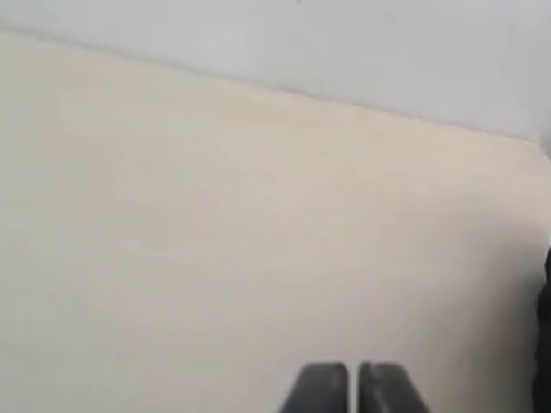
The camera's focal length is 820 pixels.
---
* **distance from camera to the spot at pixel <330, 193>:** 62 cm
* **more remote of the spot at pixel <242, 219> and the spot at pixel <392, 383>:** the spot at pixel <242, 219>
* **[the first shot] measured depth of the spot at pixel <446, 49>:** 68 cm
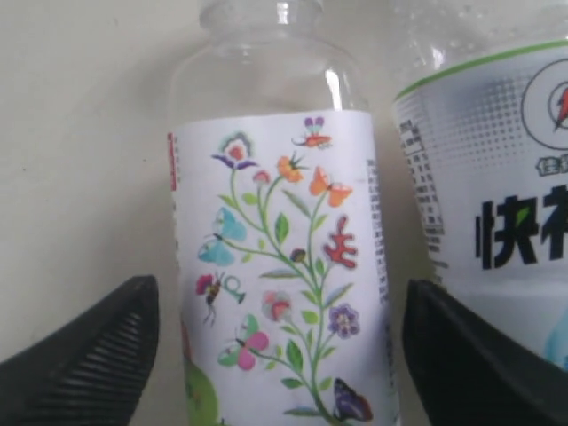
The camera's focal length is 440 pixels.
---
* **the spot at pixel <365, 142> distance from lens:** 12 cm
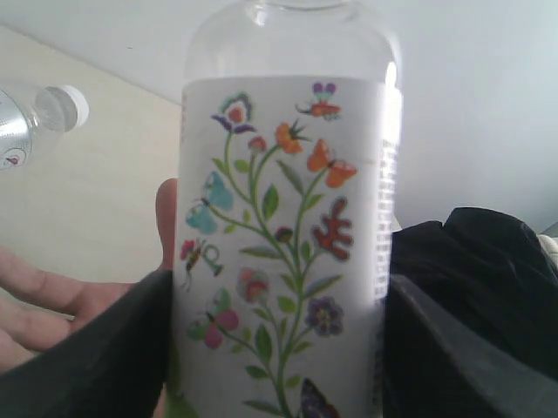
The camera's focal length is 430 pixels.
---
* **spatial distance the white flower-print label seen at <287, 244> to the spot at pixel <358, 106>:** 3 cm
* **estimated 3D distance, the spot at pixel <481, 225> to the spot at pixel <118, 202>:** 40 cm
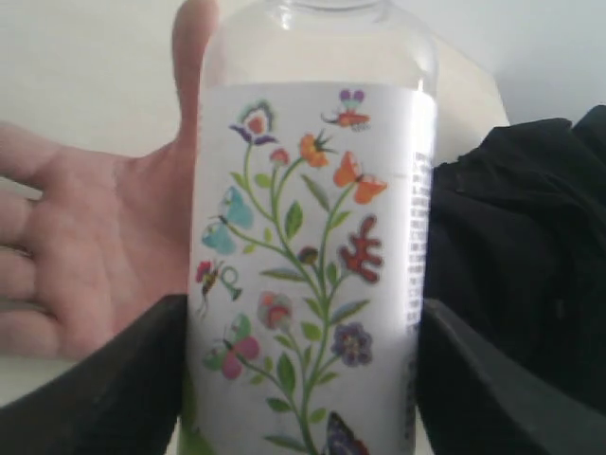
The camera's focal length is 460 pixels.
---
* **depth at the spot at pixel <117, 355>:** 9 cm
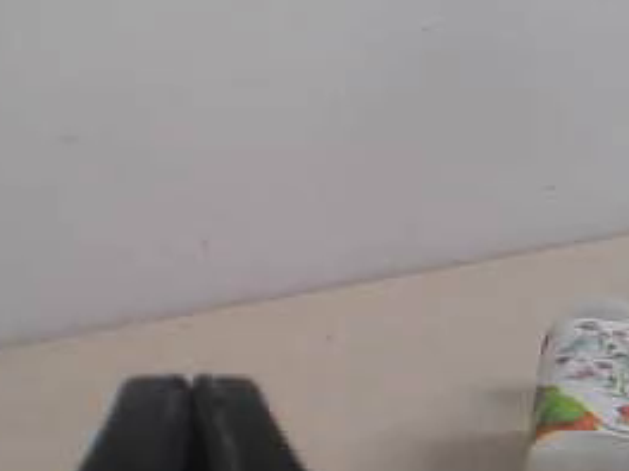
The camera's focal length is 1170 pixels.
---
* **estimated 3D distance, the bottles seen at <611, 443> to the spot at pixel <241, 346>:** 28 cm
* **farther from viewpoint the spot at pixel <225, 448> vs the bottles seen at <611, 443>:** the bottles seen at <611, 443>
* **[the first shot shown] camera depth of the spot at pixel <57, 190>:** 51 cm
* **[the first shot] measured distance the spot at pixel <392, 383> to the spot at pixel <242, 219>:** 45 cm
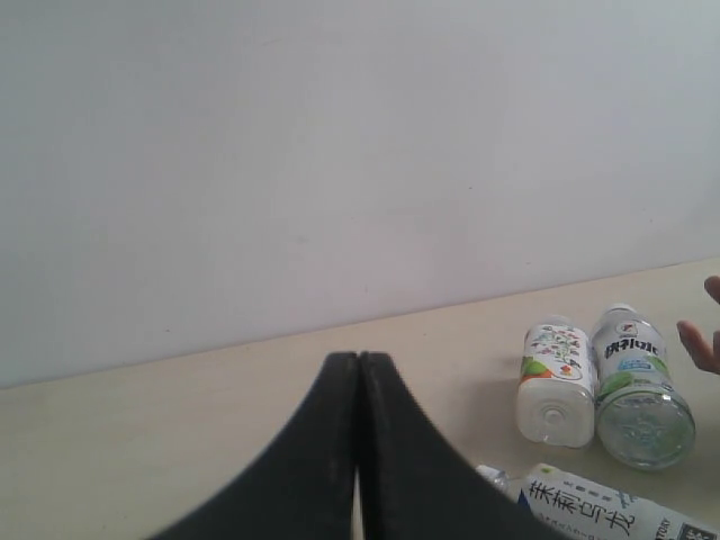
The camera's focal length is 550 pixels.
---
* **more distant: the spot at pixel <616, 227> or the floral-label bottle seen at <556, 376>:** the spot at pixel <616, 227>
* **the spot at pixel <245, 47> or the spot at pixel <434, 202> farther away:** the spot at pixel <434, 202>
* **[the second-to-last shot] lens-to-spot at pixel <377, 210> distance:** 79 cm
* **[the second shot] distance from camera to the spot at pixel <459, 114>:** 11 cm
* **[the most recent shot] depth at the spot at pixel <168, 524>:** 43 cm
